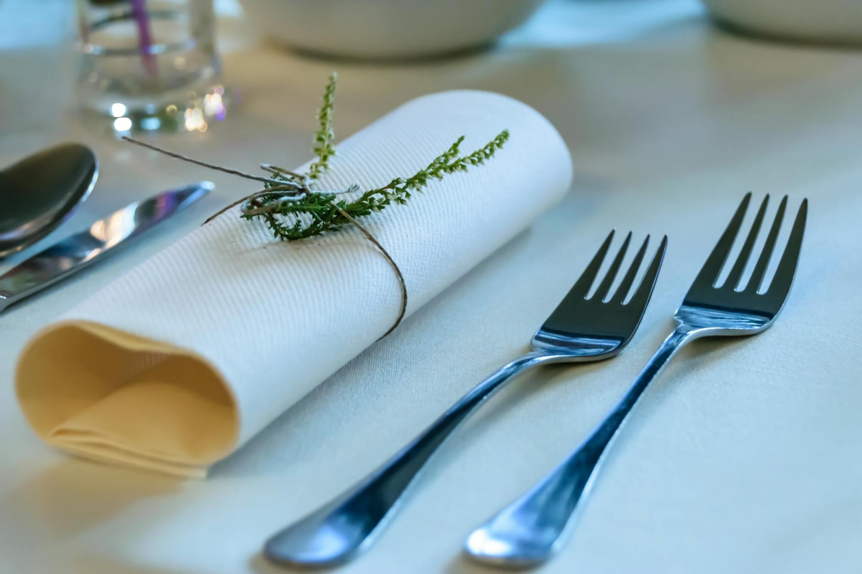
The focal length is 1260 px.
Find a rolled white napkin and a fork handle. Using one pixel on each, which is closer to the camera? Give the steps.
Rolled white napkin: pixel (284, 298), depth ≈ 34.4 cm
Fork handle: pixel (380, 486), depth ≈ 31.1 cm
Depths: 31.1 < 34.4
Closer: fork handle
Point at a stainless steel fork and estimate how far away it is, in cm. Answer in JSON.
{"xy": [398, 472], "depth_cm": 31.4}
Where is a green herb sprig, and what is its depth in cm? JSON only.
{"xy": [342, 210], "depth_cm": 36.8}
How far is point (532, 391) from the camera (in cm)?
35.8
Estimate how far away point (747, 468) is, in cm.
32.6
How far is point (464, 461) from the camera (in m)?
0.330
